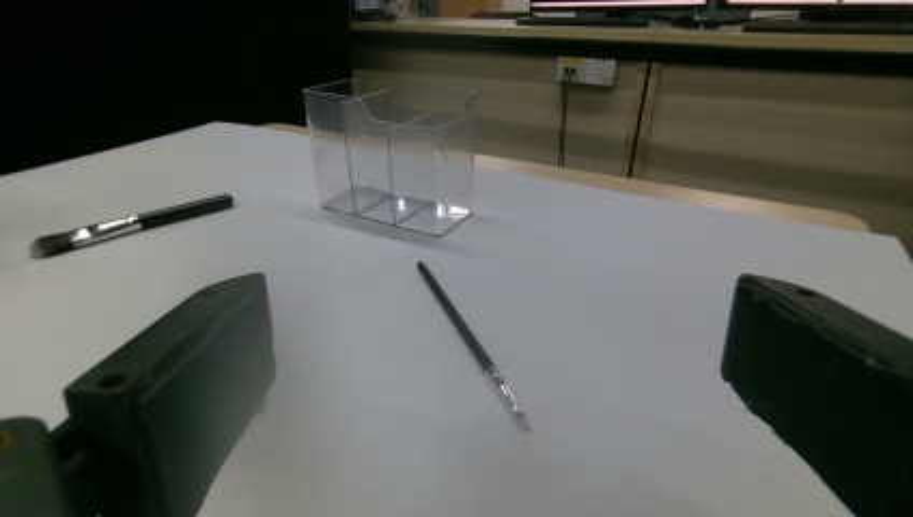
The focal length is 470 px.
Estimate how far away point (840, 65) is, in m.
1.12
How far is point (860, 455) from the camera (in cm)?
6.2
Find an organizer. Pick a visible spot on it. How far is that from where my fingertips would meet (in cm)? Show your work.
Where the fingertips would meet: pixel (491, 292), depth ≈ 11.2 cm
Organizer: pixel (390, 128), depth ≈ 33.3 cm
Forward = object depth - fingertip depth = 33.3 - 11.2 = 22.1 cm
Right of the fingertips ≈ -5.4 cm
Down from the fingertips ≈ -10.1 cm
Straight-line distance = √(forward² + right² + down²) = √(22.1² + (-5.4)² + (-10.1)²) = 24.9 cm
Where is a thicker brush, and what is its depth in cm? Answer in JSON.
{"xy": [52, 244], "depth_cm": 33.7}
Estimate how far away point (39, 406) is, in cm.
21.6
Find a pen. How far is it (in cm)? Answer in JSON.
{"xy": [485, 362], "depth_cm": 23.4}
